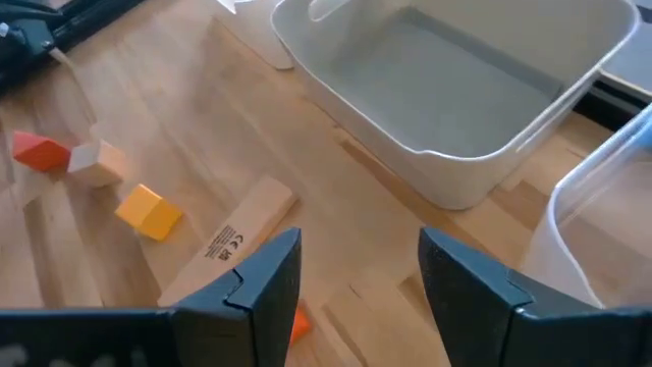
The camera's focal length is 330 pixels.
For the log: distance between the grey bin at <459, 87> and the pale bar at <229, 245>? (Unit: cm) Leave out the unit.
Answer: 22.4
What is the range offset of the surface at <72, 63> behind the surface at <393, 222>? (Unit: cm) Leave out the unit.
Answer: 19.3
camera to the pale bar at <229, 245> distance pls
(Unit: cm) Leave out the unit.
Answer: 24.2
Next, the distance between the surface at <323, 214> and the surface at <442, 274>. (Unit: cm) Leave out the unit.
Answer: 17.1
Along the viewing direction, how far away is the surface at <593, 263>? (Unit: cm) Leave out the unit.
Answer: 20.1
which is nearer, the surface at <302, 286> or the grey bin at <459, 87>
Answer: surface at <302, 286>
